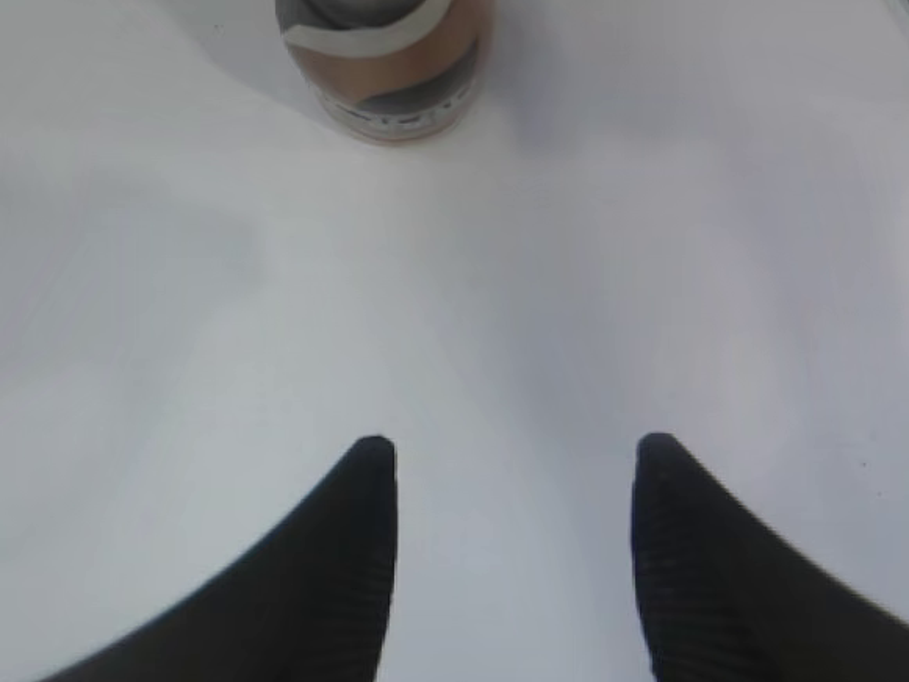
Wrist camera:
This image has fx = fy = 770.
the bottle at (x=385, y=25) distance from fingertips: 0.104 m.
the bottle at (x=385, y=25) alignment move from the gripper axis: 0.028 m left, 0.066 m up.
